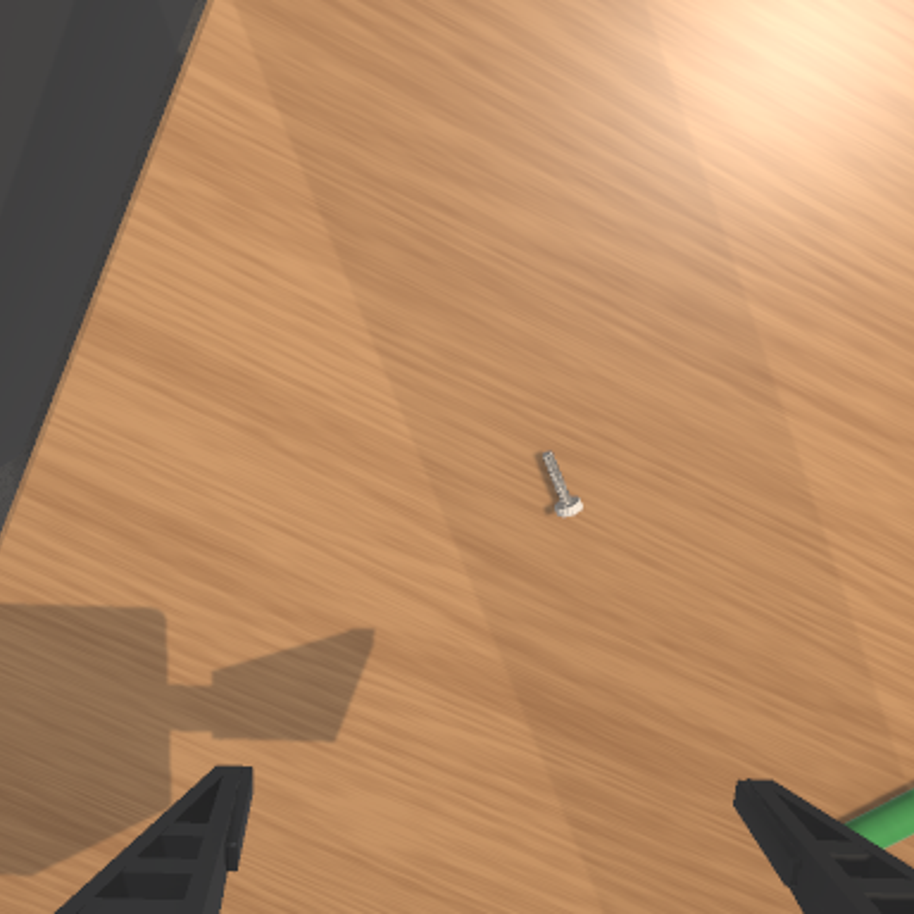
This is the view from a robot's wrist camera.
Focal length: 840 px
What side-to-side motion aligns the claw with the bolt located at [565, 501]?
34 millimetres to the right
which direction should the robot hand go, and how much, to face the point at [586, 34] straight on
32 millimetres to the right; 125 millimetres up
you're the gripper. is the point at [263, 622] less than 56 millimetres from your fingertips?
No
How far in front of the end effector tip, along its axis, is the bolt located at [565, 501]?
106 millimetres
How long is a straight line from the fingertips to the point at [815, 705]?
167 millimetres
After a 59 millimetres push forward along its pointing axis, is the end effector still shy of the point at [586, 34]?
Yes
